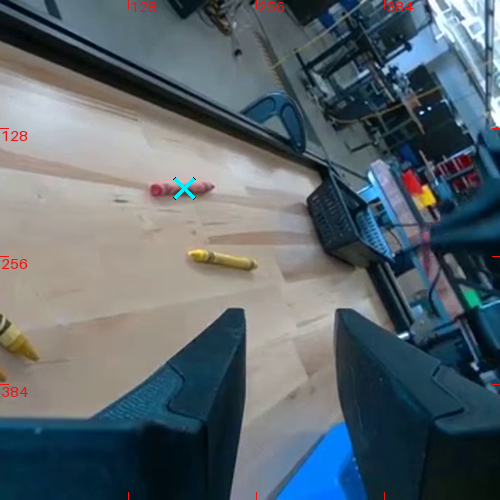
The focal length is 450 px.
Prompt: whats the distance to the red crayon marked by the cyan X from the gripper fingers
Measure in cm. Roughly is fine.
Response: 28 cm.

